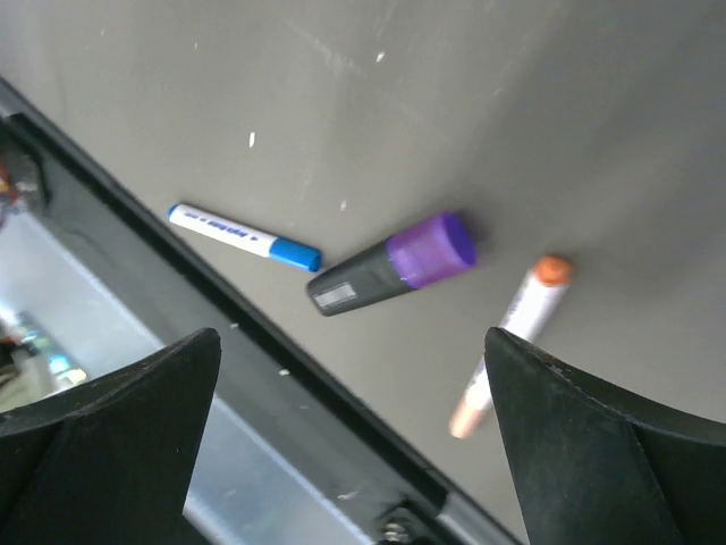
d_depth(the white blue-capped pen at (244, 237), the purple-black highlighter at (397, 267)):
0.07 m
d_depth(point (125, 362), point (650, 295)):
0.37 m
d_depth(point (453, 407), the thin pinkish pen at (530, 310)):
0.07 m
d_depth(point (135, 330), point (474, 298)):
0.26 m
